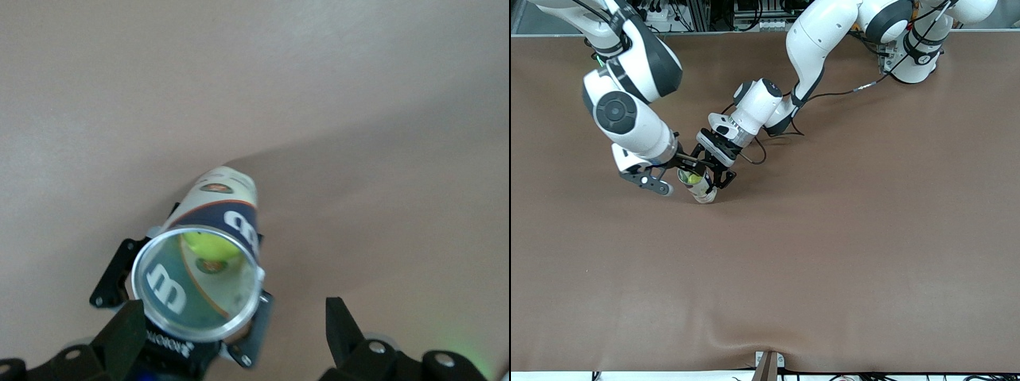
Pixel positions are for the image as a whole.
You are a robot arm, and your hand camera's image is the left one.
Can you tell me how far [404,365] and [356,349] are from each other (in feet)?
0.051

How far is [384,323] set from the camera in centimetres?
43.2

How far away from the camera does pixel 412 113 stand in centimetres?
35.0

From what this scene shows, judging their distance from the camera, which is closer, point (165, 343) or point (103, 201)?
point (165, 343)

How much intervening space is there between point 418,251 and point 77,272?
445mm

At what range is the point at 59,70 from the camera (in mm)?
327

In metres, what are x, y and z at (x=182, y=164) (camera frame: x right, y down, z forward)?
(-0.085, -0.033, 0.359)

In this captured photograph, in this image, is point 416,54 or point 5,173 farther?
point 5,173

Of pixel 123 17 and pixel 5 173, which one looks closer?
pixel 123 17

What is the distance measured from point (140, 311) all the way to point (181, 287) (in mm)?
76

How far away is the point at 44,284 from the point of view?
399 millimetres

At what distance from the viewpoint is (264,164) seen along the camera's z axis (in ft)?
1.188

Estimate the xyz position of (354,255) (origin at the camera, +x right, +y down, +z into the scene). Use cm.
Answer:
(12.7, 8.3, 39.9)

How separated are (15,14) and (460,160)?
20.23 inches

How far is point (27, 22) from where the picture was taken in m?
0.314

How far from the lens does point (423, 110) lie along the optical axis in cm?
35.0

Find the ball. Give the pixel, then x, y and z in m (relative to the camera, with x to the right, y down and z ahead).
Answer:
(208, 244), at (-0.036, 0.040, 0.236)

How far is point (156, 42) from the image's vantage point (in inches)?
12.69
